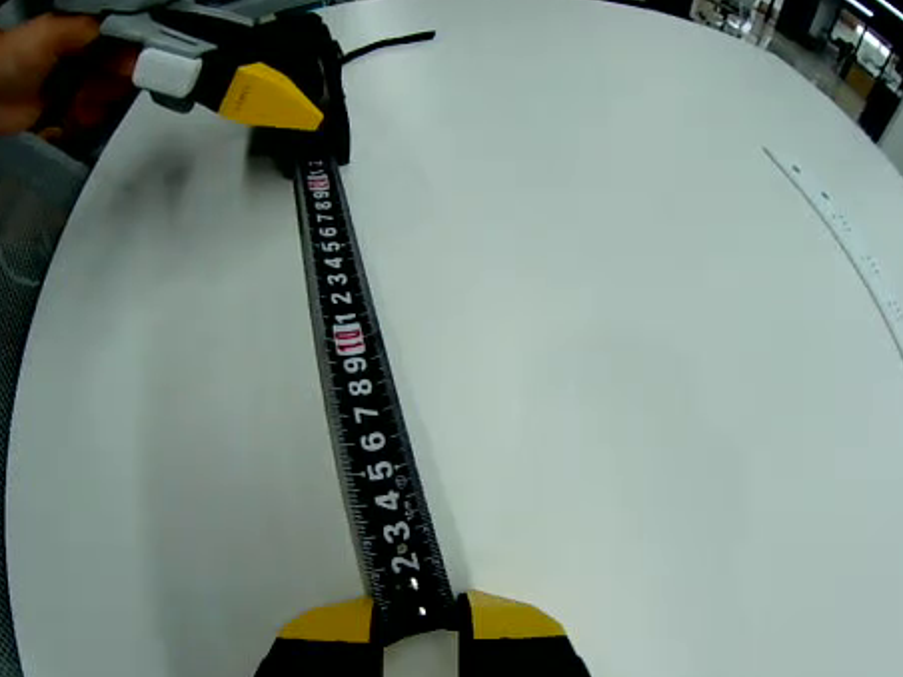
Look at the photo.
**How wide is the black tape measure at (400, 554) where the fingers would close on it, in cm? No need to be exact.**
Somewhere near 2 cm.

